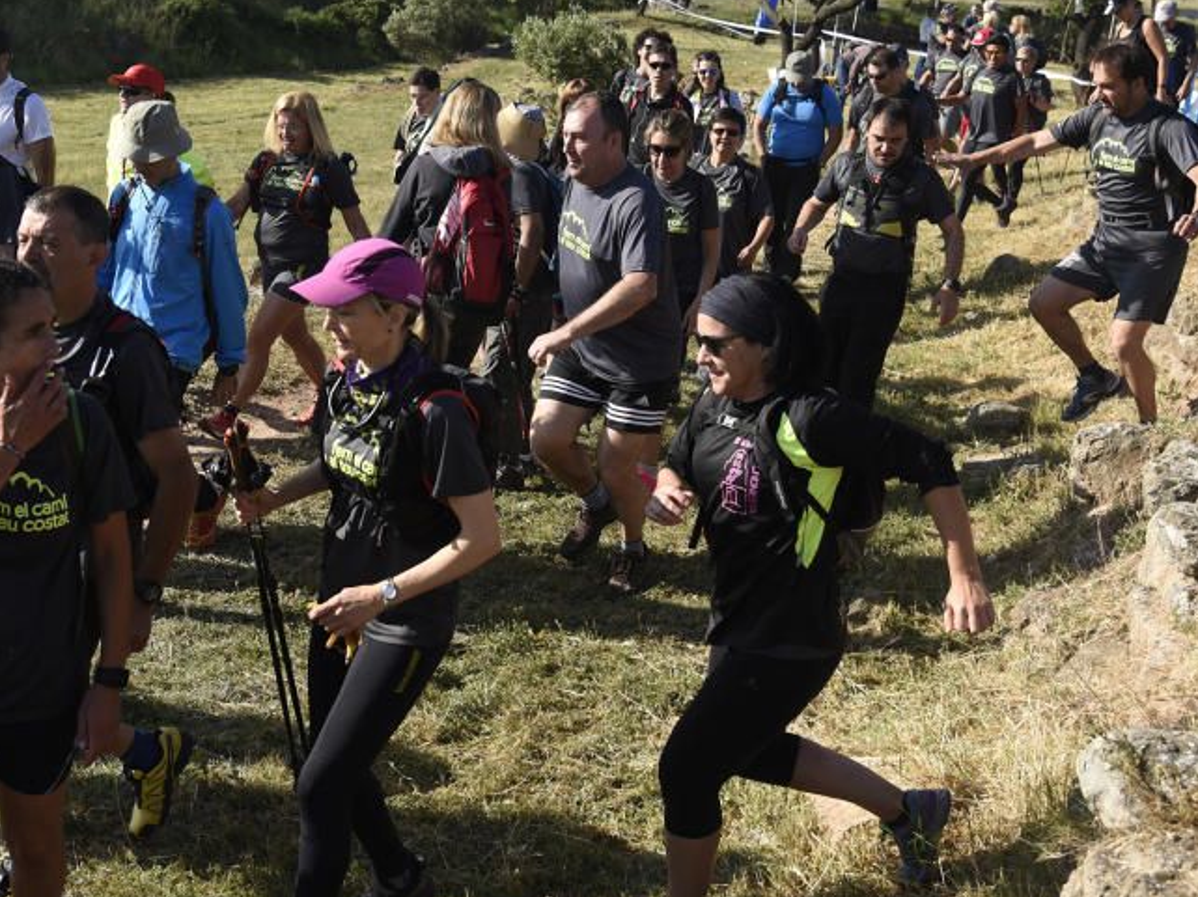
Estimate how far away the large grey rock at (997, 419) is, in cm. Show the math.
Edges: (963, 421), (1031, 421)
True size: about 37.5 cm
Size in the image = 1031 - 963 = 68 px
Focal length: about 1430 px
Distance = focal length * true size / size in the image = 1430 * 37.5 / 68 = 788.6 cm
